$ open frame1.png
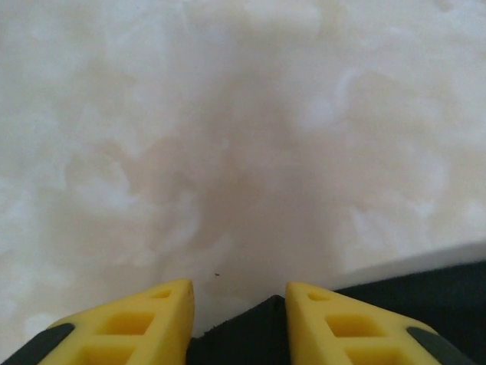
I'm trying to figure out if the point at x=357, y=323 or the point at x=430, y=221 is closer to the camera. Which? Closer: the point at x=357, y=323
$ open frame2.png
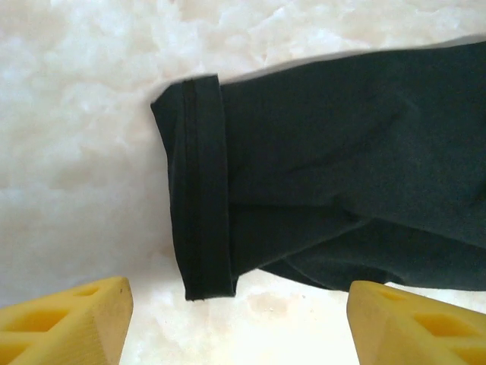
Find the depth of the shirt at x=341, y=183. Its depth is about 19.1 centimetres.
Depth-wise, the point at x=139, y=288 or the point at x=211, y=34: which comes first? I'd say the point at x=139, y=288.
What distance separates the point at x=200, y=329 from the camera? Roughly 17.3 centimetres.
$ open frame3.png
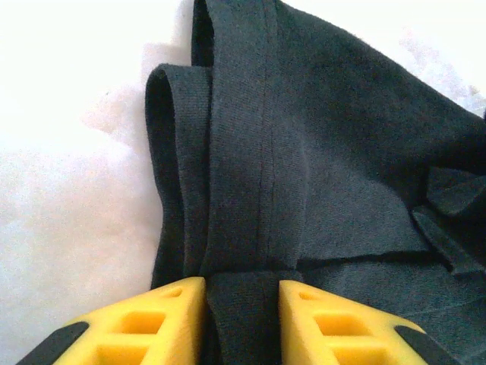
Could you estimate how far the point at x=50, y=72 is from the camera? I'd estimate 7.8 centimetres.
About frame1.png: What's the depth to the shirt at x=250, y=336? It's roughly 8.9 centimetres from the lens.
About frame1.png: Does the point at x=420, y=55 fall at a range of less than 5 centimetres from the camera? no
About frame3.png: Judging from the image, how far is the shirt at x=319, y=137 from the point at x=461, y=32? 17.2 centimetres or so.
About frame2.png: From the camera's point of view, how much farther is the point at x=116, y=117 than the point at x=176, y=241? Approximately 2.6 centimetres.
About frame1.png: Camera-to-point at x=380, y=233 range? I'd estimate 9.6 centimetres.
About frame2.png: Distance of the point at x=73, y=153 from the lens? 18.9 centimetres.
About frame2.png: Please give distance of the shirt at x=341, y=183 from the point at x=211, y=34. Just about 14.4 centimetres.
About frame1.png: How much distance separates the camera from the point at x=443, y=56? Around 9.9 centimetres.
